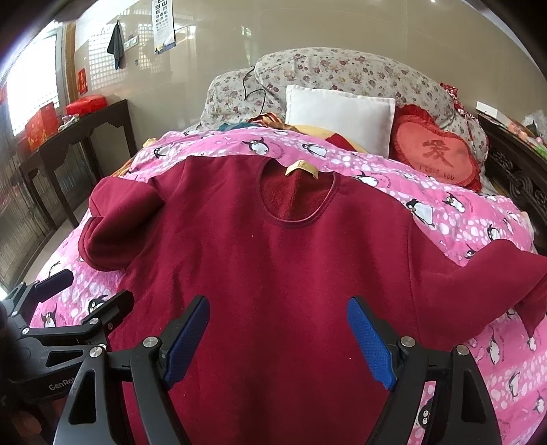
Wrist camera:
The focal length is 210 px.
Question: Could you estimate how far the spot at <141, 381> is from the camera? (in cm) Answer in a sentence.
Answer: The spot at <141, 381> appears at a camera distance of 4.9 centimeters.

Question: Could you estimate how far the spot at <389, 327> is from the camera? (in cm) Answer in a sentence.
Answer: The spot at <389, 327> appears at a camera distance of 8.0 centimeters.

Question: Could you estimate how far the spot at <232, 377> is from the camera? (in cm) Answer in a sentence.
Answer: The spot at <232, 377> appears at a camera distance of 15.0 centimeters.

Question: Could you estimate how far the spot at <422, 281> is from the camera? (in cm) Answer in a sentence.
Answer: The spot at <422, 281> appears at a camera distance of 15.9 centimeters.

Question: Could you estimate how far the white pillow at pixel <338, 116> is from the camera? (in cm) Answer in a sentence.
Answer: The white pillow at pixel <338, 116> appears at a camera distance of 58.9 centimeters.

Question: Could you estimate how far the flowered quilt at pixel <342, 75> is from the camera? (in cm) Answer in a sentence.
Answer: The flowered quilt at pixel <342, 75> appears at a camera distance of 59.7 centimeters.

